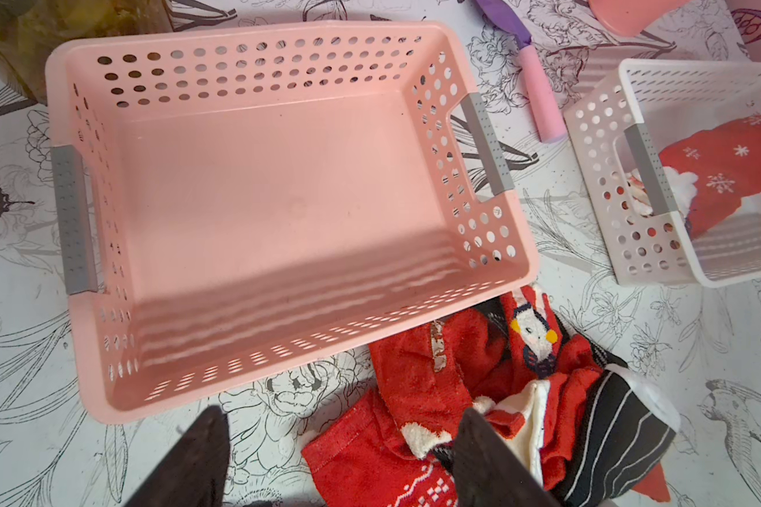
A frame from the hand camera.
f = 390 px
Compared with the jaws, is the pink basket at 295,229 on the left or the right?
left

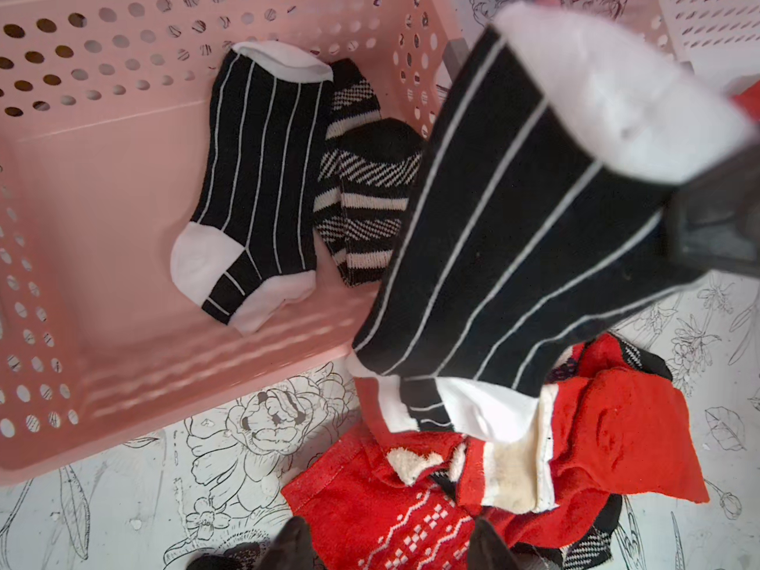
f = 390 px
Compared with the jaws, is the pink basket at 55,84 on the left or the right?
left

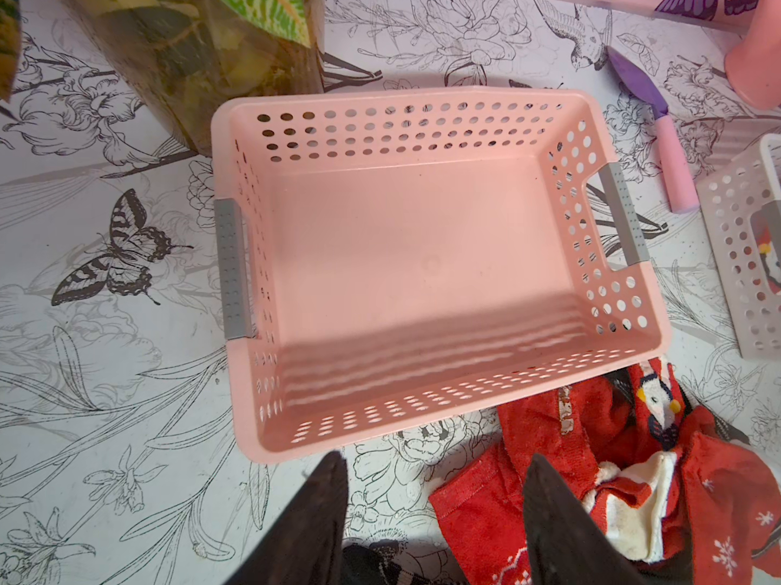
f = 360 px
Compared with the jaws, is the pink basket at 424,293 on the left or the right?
left

